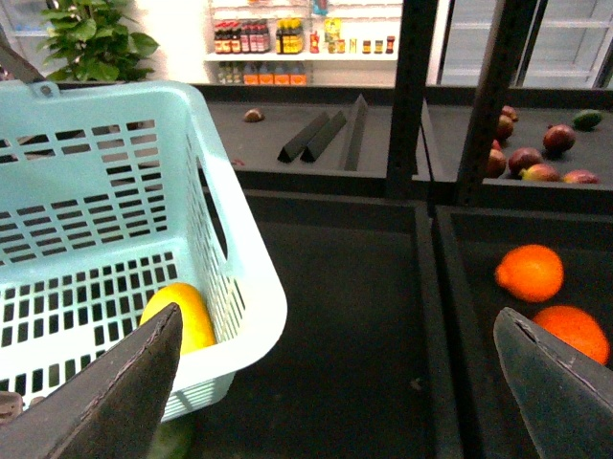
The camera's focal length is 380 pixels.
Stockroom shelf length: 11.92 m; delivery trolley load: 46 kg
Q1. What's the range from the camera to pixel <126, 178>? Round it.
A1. 16 inches

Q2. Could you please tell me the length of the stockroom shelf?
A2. 11.92 m

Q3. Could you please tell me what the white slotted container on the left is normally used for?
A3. Carrying or holding items

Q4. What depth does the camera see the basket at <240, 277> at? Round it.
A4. 10 inches

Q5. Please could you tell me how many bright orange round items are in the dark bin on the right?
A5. Two

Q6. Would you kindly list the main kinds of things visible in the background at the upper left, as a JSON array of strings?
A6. ["green leafy plant", "white shelves", "bottles or jars"]

